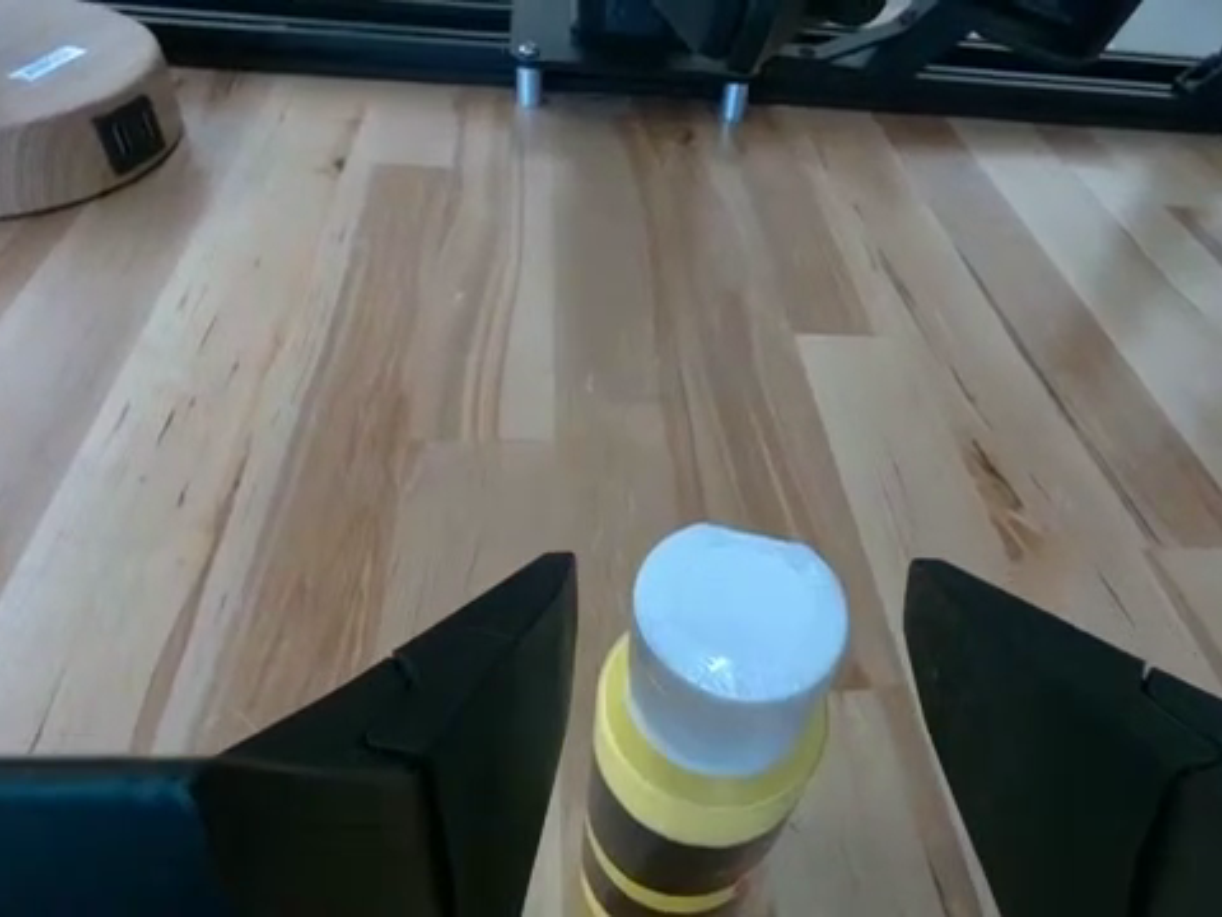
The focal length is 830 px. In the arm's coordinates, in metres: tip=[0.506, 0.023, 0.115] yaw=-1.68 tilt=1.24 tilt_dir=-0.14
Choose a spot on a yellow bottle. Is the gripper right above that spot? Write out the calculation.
Yellow bottle: pixel (703, 739)
Spot straight below the gripper: (748, 608)
Error right in the picture: about -0.006 m
Error up in the picture: about -0.014 m
Picture right, in the arm's axes = (cos(yaw), sin(yaw)) = (cos(-1.68), sin(-1.68)) = (-0.109, -0.994)
Picture up, in the arm's axes = (-sin(yaw), cos(yaw)) = (0.994, -0.109)
Move = error right * picture right + error up * picture up = -0.006 * (-0.109, -0.994) + (-0.014) * (0.994, -0.109) = (-0.013, 0.007) m
Goal = tip + move = (0.506, 0.023) + (-0.013, 0.007) = (0.493, 0.030) m
Distance to move = sqrt((-0.013)^2 + 0.007^2) = 0.015 m
Lined up (within 0.02 m)? 0.015 < 0.02, so yes
